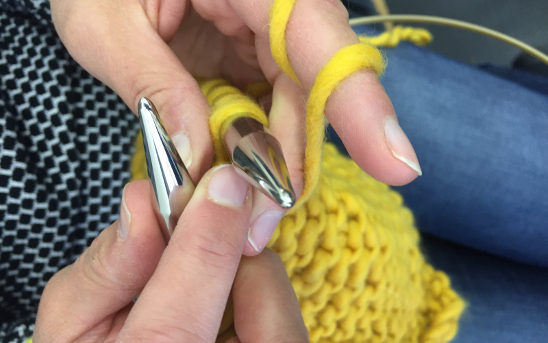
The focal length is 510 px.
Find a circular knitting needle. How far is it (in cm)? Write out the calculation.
Position in the image: (164, 169)
Opposite edges: (145, 97), (168, 239)
Size in pixels = √((168 − 145)² + (239 − 97)²) = 144 px
True size ≈ 3.6 cm
Depth = focal length × true size / size in pixels = 510 × 3.6 / 144 = 12.8 cm
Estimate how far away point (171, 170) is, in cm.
12.7
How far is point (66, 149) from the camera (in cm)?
18.1
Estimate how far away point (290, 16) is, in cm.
13.5
